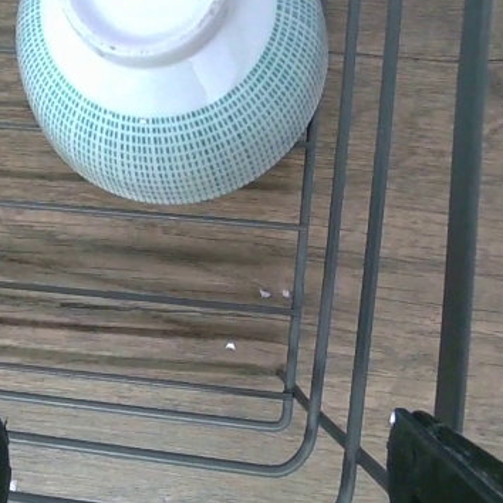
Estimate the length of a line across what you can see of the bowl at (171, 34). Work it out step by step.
Real size: about 9.8 cm
Edges: (17, 53), (327, 53)
Size in pixels = 327 - 17 = 310 px
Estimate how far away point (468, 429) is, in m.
0.215
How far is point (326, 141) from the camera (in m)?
0.224
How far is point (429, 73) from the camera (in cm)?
22.4
